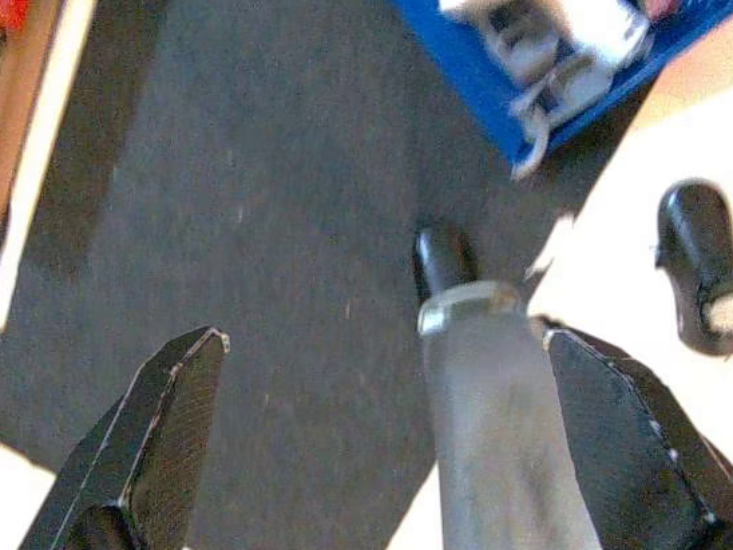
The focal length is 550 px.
### What's the z-distance of the dark carpet at x=257, y=224 from the camera?
~67.0 cm

### Which is closer: the spot at x=416, y=456, the spot at x=472, y=111?
The spot at x=472, y=111

### How far back from the lens is the spot at x=129, y=179?
~68.3 cm

### What's the camera depth reading for the spot at x=270, y=55?
~62.8 cm

